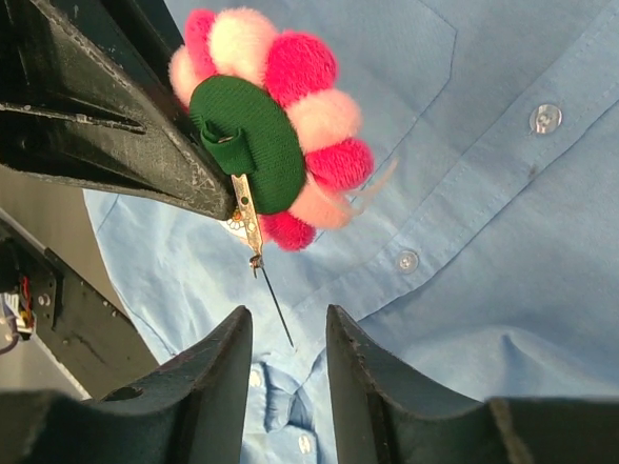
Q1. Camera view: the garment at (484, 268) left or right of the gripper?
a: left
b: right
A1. b

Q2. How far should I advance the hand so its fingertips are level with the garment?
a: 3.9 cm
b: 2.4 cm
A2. a

